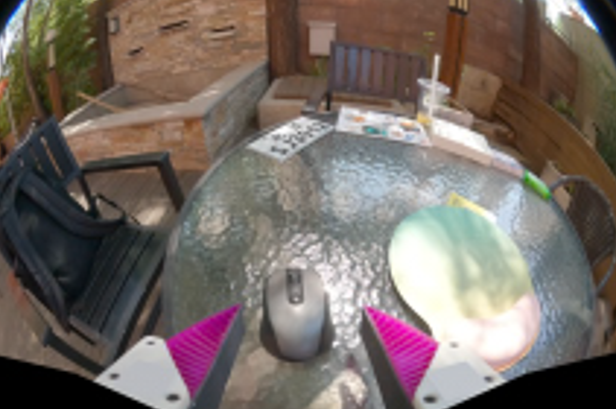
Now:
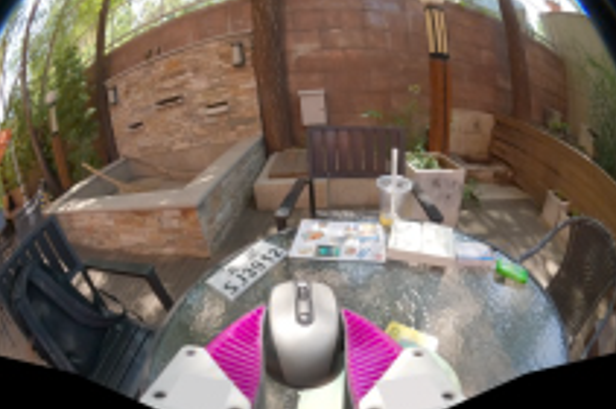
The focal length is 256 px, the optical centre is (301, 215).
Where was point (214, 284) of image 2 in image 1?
[259, 148]
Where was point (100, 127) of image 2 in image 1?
[98, 56]
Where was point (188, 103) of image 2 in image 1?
[193, 28]
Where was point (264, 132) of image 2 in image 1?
[269, 58]
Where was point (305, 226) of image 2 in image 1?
[345, 111]
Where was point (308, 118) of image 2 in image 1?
[315, 48]
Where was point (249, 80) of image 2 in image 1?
[259, 7]
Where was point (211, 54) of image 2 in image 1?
out of view
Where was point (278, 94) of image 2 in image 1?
[288, 23]
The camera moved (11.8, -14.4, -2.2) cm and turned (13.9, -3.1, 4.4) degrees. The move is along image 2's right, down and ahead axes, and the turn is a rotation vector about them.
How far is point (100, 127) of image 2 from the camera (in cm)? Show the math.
Same point in image 1: (98, 56)
Lens distortion: too large to triangulate
Depth ~ 313.6 cm
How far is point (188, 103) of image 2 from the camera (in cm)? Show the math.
Same point in image 1: (193, 28)
Lens distortion: too large to triangulate
Depth ~ 302.8 cm
